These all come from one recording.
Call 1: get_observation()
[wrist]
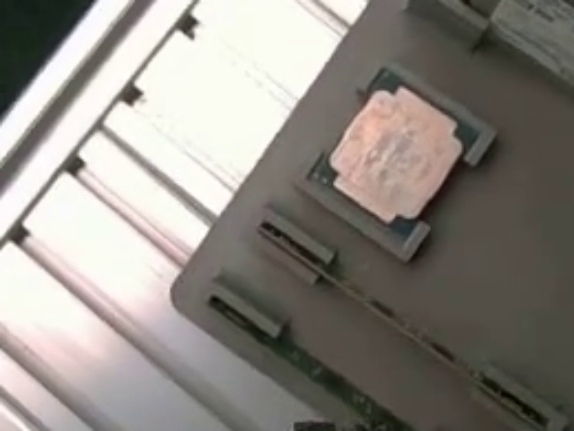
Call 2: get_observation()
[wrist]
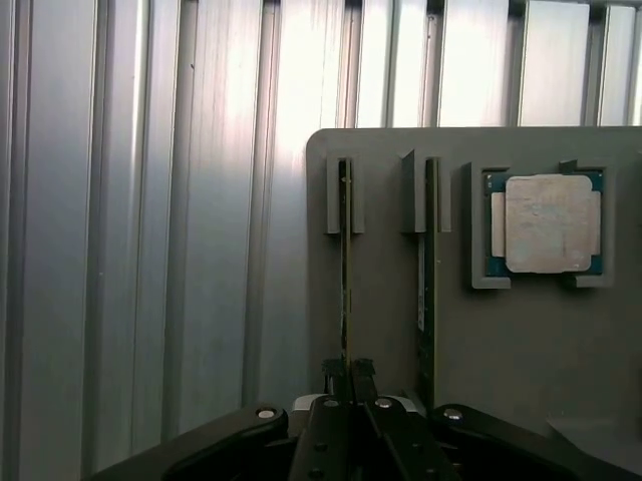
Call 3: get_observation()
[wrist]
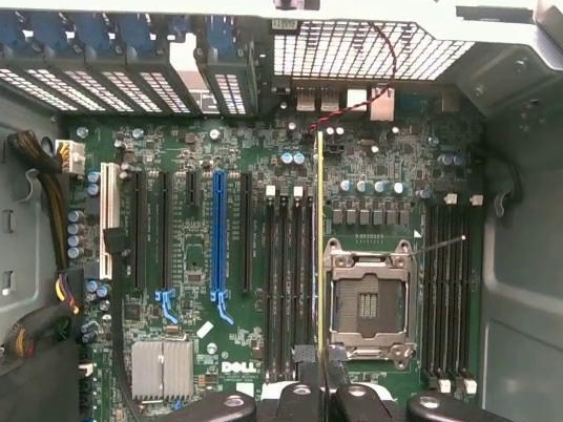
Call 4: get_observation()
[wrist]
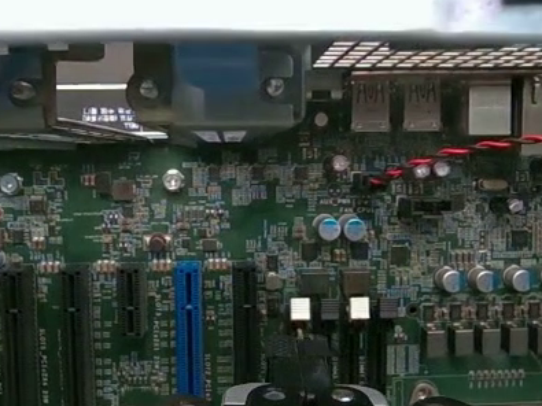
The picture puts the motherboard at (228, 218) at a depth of 199 millimetres.
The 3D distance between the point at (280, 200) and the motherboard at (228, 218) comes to 20 millimetres.
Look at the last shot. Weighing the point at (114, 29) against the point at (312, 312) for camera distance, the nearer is the point at (114, 29).
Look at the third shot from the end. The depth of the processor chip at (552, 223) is 172 millimetres.
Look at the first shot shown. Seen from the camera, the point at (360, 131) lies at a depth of 351 millimetres.
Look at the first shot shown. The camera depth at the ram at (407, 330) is 343 millimetres.
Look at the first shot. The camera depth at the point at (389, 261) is 362 millimetres.
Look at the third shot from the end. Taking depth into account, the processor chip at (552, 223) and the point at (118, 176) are 203 millimetres apart.
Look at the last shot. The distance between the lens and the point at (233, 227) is 200 millimetres.
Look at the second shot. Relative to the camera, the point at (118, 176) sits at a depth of 193 millimetres.
